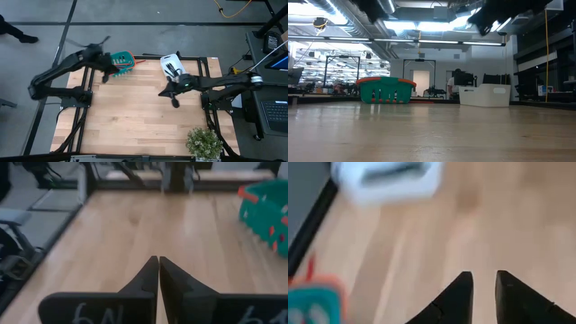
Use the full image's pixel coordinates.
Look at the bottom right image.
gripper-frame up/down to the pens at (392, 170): Up 0.008 m.
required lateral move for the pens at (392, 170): Left.
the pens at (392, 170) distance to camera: 0.501 m.
